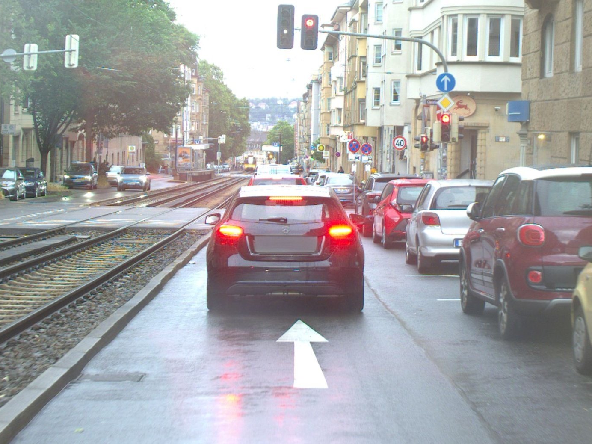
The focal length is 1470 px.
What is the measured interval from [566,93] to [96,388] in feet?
87.8

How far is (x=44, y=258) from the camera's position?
86.9 ft

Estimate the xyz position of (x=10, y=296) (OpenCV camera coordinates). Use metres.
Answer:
(-3.69, 0.95, 19.00)

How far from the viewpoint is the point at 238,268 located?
15.7m

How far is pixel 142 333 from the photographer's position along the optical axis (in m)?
14.4

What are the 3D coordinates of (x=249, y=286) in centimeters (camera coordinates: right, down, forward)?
(-50, 69, 1561)

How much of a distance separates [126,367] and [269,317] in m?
4.14

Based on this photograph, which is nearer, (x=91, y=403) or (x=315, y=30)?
(x=91, y=403)

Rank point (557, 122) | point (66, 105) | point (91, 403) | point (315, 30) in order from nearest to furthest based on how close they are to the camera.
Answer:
point (91, 403)
point (557, 122)
point (315, 30)
point (66, 105)

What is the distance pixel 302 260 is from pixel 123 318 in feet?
6.59

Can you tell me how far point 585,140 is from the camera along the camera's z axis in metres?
33.9

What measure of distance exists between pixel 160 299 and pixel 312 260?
2.58m

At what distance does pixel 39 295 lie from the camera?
19564 millimetres

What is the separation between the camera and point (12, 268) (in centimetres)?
2348

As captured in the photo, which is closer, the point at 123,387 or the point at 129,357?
the point at 123,387

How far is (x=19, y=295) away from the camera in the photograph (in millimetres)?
19455

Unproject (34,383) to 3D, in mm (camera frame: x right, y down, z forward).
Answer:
(-1895, 1161, 10638)

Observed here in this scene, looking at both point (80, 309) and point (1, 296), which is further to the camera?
point (1, 296)

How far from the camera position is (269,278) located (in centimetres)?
1560

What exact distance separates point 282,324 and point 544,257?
3.45 meters

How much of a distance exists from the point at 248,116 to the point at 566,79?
21402 millimetres

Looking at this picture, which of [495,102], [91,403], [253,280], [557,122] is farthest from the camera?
[495,102]

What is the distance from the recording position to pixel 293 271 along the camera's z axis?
15.7 m
